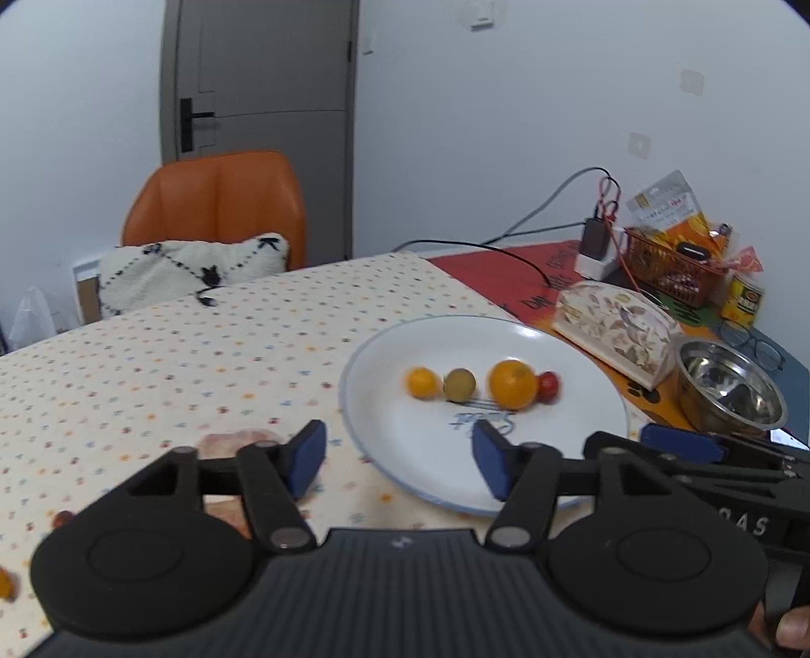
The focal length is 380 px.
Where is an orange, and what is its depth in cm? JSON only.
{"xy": [513, 382], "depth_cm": 27.1}
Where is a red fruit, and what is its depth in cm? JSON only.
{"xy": [547, 382], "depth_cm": 28.0}
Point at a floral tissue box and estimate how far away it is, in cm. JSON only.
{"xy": [614, 323], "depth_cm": 34.0}
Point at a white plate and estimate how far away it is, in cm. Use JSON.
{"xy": [417, 442], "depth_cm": 25.7}
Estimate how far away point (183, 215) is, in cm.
78.2
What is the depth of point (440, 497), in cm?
18.6
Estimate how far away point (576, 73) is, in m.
0.667
